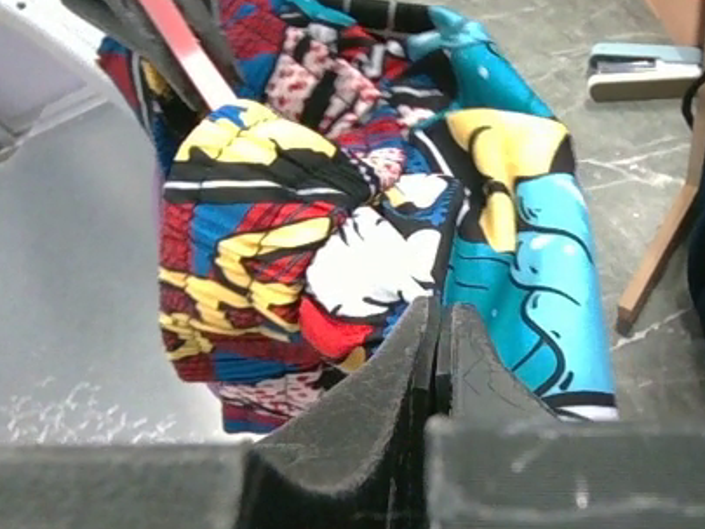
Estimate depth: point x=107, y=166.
Estimated at 80.3 centimetres.

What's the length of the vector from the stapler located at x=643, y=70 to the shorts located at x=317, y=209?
The distance is about 56.3 centimetres.

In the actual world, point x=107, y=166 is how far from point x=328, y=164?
Roughly 67.6 centimetres in a straight line.

